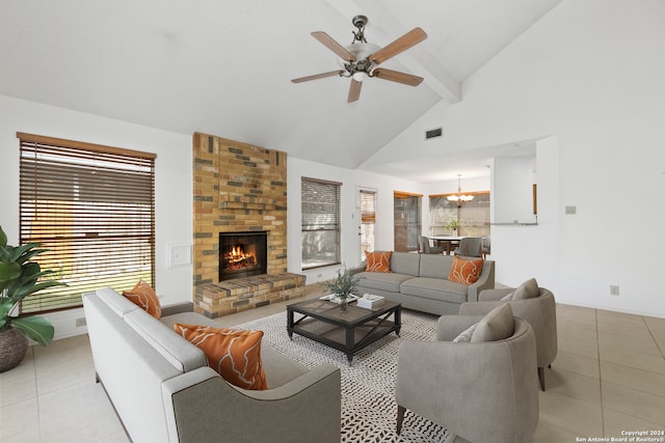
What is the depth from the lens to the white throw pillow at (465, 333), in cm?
178.6
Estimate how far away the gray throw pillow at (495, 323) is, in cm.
166.1
